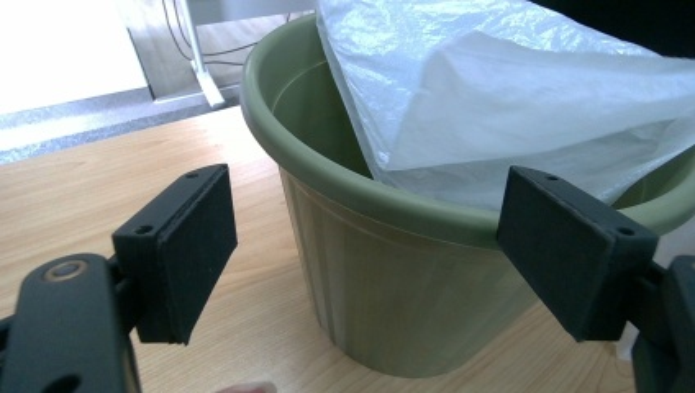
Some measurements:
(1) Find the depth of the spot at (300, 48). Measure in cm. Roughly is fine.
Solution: Approx. 22 centimeters.
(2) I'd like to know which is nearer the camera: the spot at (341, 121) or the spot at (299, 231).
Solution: The spot at (299, 231).
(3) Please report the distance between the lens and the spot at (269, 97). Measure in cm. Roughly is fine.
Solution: Approx. 19 centimeters.
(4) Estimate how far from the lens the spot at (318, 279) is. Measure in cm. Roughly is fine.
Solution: Approx. 21 centimeters.
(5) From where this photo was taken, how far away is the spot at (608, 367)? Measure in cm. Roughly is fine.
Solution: Approx. 27 centimeters.
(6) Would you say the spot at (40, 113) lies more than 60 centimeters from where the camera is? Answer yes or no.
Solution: Yes.
